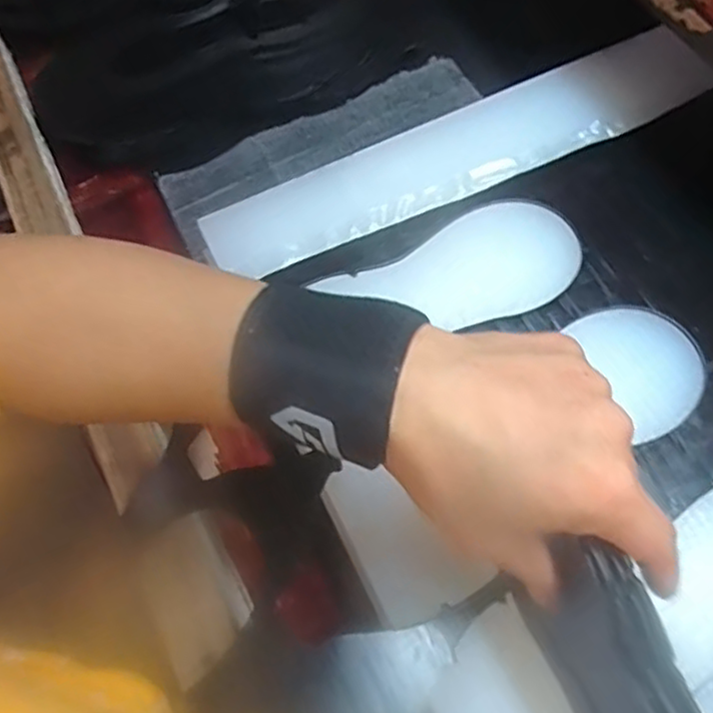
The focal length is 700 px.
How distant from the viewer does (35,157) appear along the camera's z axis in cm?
47.6

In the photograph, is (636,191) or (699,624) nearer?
(699,624)

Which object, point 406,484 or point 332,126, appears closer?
point 406,484

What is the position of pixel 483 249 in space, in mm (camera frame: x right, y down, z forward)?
(73, -62, 401)

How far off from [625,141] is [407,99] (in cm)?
16.2

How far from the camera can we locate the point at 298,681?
29.8 centimetres

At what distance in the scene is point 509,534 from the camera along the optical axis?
0.735 feet

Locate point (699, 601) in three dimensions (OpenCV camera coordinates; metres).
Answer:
(0.154, 0.109, 0.316)

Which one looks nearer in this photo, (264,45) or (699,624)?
(699,624)

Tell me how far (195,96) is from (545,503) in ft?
1.27

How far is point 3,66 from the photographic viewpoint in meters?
0.52

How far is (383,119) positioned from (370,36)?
61 mm

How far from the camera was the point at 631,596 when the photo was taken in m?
0.24

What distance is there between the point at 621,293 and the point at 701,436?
3.42 inches

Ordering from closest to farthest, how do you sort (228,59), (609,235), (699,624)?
(699,624), (609,235), (228,59)

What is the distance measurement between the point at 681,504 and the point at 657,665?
117 millimetres

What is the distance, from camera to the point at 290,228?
16.24 inches

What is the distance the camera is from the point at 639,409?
1.163 feet

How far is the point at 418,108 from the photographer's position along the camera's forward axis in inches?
20.02

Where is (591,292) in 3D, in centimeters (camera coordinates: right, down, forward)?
(13.0, -3.6, 38.5)

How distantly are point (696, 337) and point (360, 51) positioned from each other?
1.002ft

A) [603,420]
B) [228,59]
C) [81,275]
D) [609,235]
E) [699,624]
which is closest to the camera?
[603,420]

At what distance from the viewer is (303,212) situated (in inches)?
16.47
